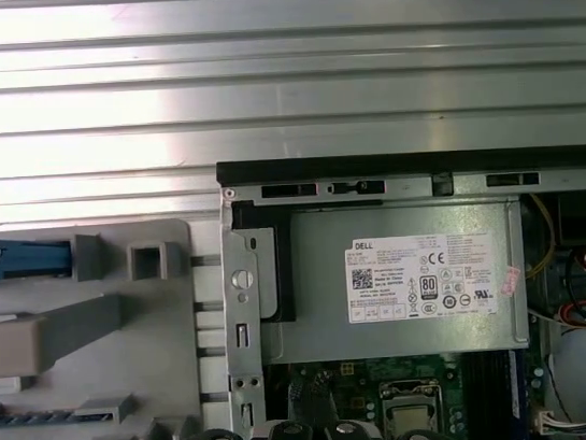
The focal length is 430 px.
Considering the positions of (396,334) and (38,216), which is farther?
(38,216)

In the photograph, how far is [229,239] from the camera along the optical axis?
0.663 ft

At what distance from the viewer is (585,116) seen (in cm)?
38.9

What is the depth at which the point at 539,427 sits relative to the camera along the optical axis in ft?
1.092

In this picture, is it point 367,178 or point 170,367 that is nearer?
point 367,178

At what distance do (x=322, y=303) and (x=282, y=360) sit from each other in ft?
0.115

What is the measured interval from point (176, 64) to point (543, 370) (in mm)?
414

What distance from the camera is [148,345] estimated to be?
35.8 centimetres

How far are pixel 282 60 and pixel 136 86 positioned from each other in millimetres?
132

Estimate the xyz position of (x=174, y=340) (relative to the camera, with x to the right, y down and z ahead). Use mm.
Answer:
(-102, 104, 360)

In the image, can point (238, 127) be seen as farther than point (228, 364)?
Yes

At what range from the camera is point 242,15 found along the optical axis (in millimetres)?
382

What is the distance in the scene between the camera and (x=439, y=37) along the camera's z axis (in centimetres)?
38.8

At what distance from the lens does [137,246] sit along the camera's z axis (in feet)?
1.065

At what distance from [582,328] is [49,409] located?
44.9 cm

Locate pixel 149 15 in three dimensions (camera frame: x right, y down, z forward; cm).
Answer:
(-12.8, -18.2, 37.9)

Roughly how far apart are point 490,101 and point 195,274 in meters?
0.306

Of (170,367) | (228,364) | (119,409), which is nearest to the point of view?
(228,364)

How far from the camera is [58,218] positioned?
36.8cm

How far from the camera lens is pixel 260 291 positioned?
0.664 feet

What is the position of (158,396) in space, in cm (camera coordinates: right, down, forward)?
(-11.5, 15.1, 35.6)

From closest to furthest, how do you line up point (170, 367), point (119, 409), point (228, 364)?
point (228, 364), point (119, 409), point (170, 367)

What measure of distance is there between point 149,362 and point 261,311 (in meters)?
0.204
